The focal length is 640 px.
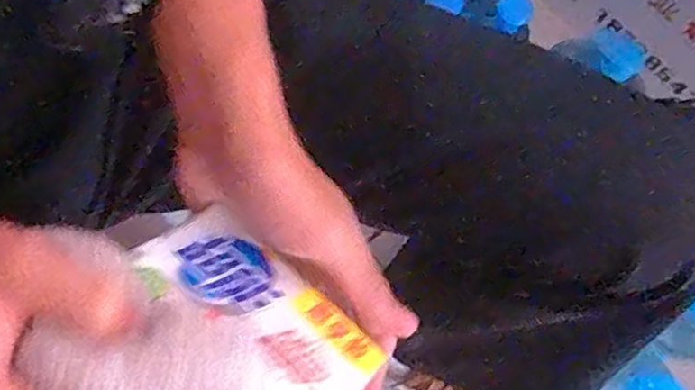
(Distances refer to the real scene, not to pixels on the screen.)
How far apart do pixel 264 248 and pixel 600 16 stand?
2.273ft

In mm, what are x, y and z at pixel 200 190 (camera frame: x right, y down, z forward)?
(-72, -2, 309)

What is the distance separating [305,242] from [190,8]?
12.2 cm

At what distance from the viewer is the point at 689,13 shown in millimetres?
741

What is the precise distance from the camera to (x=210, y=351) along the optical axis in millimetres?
225

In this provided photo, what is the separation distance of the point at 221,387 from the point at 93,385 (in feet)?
0.140

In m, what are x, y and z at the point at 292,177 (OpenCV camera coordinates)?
(-0.025, -0.008, 0.277)

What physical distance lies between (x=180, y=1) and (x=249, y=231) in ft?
0.368

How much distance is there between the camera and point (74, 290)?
22.7 cm

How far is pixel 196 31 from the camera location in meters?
0.295

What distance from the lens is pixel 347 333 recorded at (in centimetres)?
28.4

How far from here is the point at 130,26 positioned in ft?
0.989

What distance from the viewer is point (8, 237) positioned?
23.2 centimetres

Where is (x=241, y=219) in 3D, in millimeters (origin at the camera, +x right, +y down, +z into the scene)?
(-51, 11, 300)

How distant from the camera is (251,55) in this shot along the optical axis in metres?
0.294

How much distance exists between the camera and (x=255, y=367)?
0.238 m

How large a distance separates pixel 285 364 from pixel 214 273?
0.179 ft
